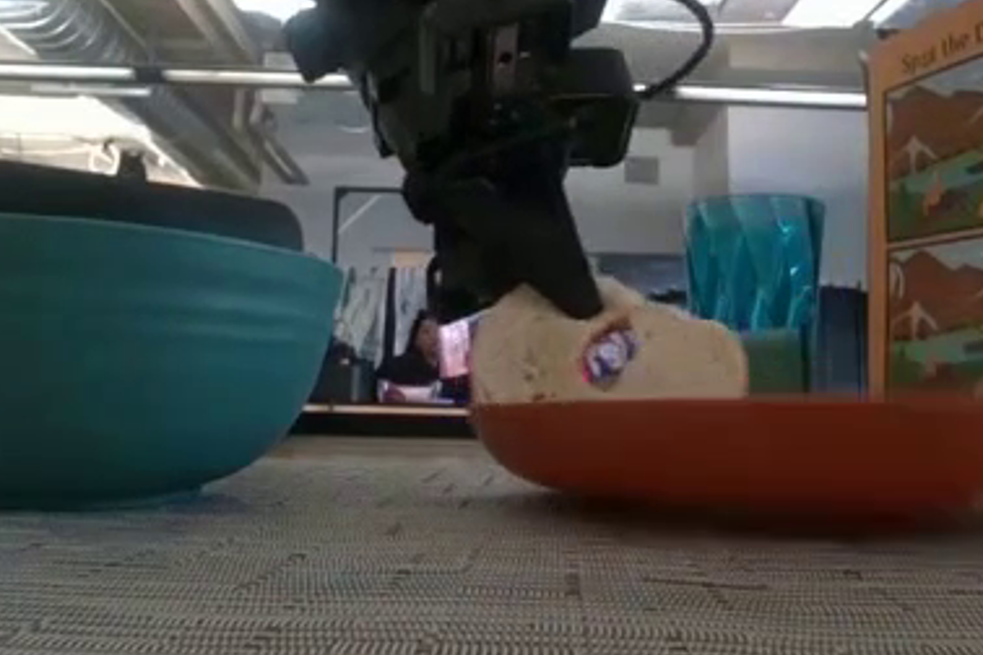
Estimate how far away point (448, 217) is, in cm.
37.9
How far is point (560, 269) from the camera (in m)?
0.327
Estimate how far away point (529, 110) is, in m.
0.338
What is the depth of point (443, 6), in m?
0.289
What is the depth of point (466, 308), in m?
0.438
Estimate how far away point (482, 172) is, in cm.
33.3
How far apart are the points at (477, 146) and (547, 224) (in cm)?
4.1
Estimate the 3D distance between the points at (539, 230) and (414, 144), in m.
0.066
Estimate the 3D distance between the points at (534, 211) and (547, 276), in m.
0.029
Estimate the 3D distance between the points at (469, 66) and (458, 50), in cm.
1.0
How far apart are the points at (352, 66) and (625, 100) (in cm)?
12.9
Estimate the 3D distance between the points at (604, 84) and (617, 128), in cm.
2.8
